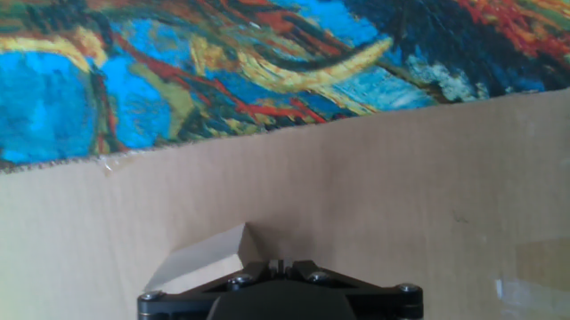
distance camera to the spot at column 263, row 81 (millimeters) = 278
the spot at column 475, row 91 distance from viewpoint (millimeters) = 284
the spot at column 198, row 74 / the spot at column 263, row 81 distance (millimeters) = 45
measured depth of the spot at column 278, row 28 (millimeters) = 274
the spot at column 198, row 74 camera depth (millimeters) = 276
